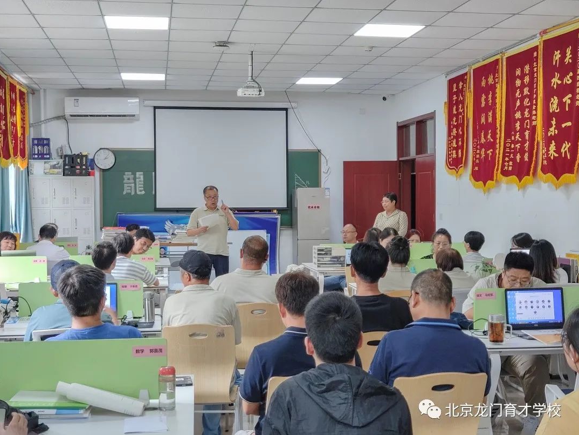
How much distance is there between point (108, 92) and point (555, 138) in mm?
7224

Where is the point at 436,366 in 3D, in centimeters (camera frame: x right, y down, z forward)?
(57, 58, 247)

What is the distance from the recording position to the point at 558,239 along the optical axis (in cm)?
664

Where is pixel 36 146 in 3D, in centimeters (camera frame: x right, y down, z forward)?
(-402, -113, 1010)

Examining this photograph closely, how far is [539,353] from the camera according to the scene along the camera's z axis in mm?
3544

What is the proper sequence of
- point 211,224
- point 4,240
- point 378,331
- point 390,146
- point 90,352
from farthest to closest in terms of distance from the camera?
point 390,146
point 211,224
point 4,240
point 378,331
point 90,352

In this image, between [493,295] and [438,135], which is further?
[438,135]

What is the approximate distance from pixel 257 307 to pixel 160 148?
7.26 m

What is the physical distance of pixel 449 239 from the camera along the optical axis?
266 inches

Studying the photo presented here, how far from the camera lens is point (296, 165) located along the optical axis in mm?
11196

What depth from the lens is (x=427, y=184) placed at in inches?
387

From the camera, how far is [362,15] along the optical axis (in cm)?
605

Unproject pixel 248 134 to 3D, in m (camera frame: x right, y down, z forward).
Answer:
(-0.71, -1.44, 11.02)

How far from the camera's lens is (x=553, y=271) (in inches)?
181

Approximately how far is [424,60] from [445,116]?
4.17 ft

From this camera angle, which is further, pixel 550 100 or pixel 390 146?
pixel 390 146

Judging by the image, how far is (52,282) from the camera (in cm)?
390

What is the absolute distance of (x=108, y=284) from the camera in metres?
4.22

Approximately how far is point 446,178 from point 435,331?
6.94 metres

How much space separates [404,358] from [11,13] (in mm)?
5151

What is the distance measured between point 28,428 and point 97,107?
9063 mm

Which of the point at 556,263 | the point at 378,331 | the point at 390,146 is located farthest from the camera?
the point at 390,146

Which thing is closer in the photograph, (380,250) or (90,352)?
(90,352)
